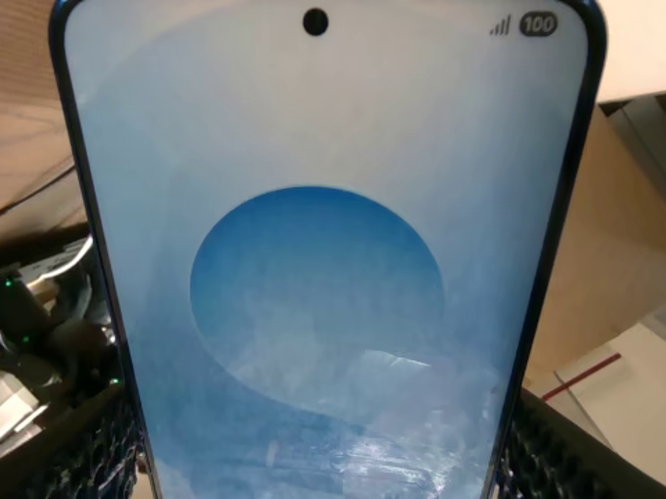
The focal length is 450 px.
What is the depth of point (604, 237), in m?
0.876
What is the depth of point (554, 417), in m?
0.076
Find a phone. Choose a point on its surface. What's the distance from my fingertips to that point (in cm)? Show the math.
Where the fingertips would meet: pixel (319, 409), depth ≈ 9.5 cm
Phone: pixel (328, 143), depth ≈ 6.7 cm
Forward = object depth − fingertip depth = 6.7 − 9.5 = -2.8 cm
Right of the fingertips ≈ 0.2 cm
Down from the fingertips ≈ -5.0 cm
Distance = √(forward² + right² + down²) = √((-2.8)² + 0.2² + (-5.0)²) = 5.7 cm
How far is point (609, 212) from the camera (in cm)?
86.5
